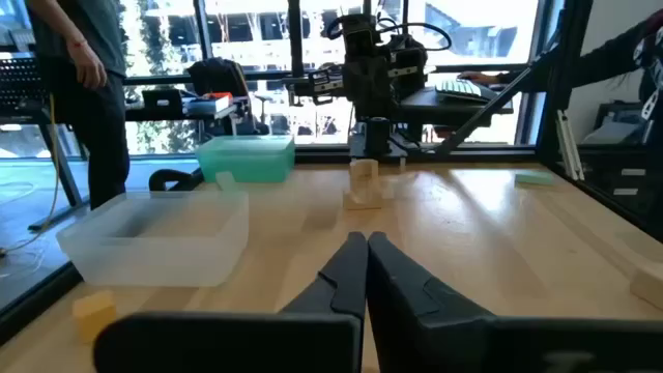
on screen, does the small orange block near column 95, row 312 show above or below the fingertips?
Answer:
below
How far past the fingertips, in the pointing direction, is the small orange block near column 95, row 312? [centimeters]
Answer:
15.4
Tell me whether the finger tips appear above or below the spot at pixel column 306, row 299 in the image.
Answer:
above
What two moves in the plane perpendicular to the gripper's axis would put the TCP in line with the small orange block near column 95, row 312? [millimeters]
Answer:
232 left and 156 down
